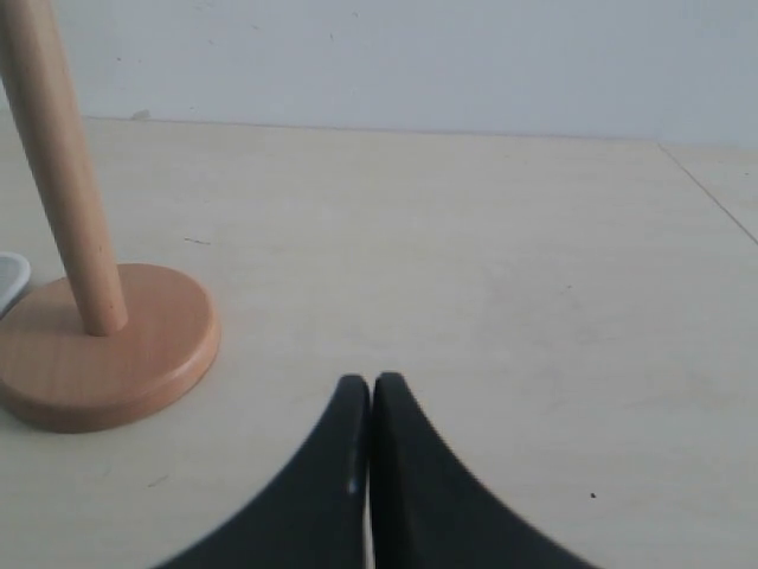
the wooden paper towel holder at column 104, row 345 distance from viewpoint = 339 mm
